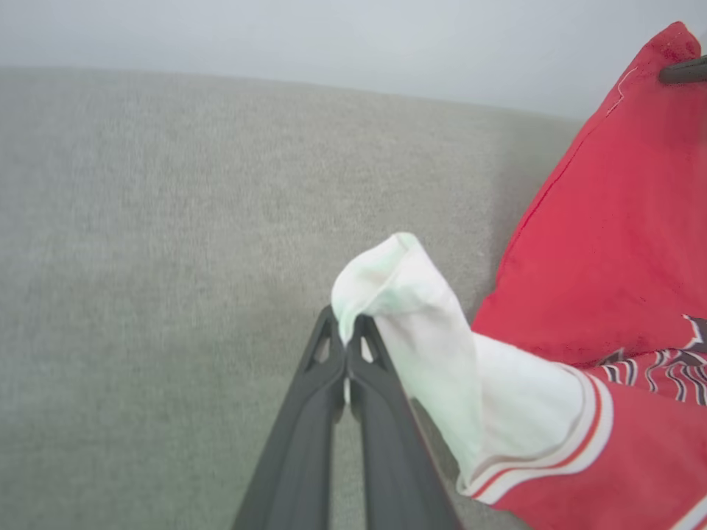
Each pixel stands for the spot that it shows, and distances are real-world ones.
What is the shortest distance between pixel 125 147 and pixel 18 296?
4.31 inches

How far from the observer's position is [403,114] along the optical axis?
0.327 metres

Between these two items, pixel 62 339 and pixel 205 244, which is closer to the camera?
pixel 62 339

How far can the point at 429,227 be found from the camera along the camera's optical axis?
9.65 inches

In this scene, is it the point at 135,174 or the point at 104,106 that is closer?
the point at 135,174

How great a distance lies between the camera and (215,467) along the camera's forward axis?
0.486 ft

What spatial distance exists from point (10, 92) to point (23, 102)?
0.057ft

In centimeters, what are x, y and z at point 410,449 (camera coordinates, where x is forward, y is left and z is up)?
(6.0, -1.0, -3.2)

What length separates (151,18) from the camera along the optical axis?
0.377 meters

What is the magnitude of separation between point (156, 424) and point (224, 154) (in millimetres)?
169

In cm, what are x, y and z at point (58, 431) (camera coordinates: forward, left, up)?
(14.2, 12.2, -6.9)

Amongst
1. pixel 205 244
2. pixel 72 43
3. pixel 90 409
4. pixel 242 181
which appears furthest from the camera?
pixel 72 43

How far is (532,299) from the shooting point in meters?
0.209

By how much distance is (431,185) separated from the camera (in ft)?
0.887

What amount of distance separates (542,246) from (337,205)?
13.3 cm

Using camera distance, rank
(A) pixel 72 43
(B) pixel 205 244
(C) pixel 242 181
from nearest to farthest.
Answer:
(B) pixel 205 244 → (C) pixel 242 181 → (A) pixel 72 43

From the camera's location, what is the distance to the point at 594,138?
24.2 centimetres

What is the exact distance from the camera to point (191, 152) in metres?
0.237

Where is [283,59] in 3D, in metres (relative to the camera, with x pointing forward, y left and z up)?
(0.443, 0.084, 0.249)

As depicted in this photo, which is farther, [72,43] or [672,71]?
[72,43]

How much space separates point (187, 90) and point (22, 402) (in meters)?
0.233

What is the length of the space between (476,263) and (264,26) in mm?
363

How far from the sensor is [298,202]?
0.758 feet
